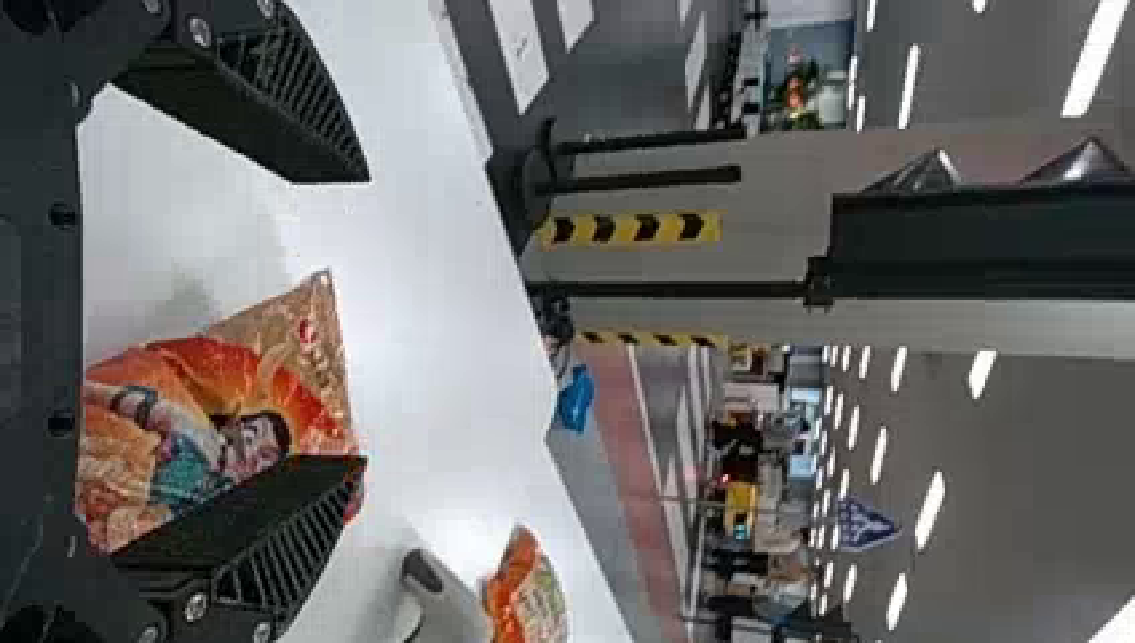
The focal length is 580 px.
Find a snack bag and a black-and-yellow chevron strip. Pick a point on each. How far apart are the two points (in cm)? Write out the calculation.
Snack bag: pixel (526, 606), depth ≈ 64.7 cm
Black-and-yellow chevron strip: pixel (651, 229), depth ≈ 245.6 cm
Difference across the image ≈ 80.9 cm
Depth difference = 245.6 − 64.7 = 180.9 cm
Straight-line distance = √(difference across the image² + depth difference²) = √(80.9² + 180.9²) = 198.2 cm
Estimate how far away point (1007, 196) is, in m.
1.379
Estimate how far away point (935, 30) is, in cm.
637.8
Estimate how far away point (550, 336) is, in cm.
264.5
